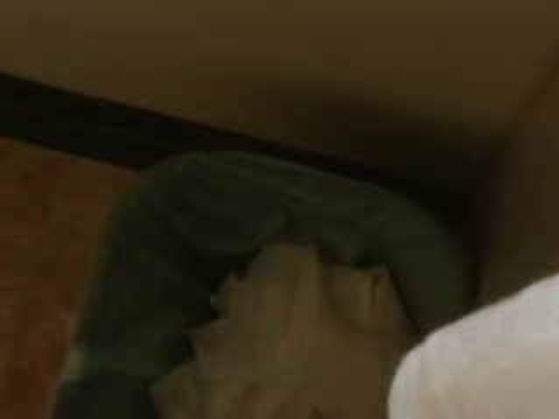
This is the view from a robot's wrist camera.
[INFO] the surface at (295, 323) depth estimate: 87.1 cm
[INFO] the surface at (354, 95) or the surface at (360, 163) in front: the surface at (354, 95)
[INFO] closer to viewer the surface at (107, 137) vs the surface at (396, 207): the surface at (396, 207)
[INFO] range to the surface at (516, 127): 69.7 cm
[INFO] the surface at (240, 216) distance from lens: 78.7 cm
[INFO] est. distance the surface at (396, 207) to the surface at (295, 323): 19.3 cm
